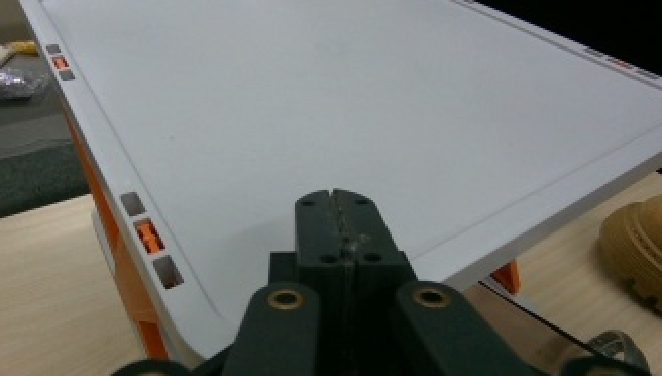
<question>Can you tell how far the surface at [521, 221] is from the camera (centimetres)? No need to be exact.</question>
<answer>Approximately 11 cm.</answer>
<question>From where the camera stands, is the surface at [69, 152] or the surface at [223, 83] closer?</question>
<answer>The surface at [223, 83].</answer>
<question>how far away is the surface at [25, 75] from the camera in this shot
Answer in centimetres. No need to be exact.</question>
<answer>Approximately 166 cm.</answer>
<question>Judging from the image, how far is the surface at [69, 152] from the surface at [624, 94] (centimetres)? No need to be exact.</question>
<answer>Approximately 153 cm.</answer>
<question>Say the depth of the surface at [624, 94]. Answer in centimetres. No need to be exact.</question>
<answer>Approximately 21 cm.</answer>
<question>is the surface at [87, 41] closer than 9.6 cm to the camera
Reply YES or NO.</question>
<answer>NO.</answer>
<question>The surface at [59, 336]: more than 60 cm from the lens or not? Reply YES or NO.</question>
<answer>NO.</answer>
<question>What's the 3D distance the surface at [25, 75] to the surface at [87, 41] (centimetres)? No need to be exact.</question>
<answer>Approximately 188 cm.</answer>
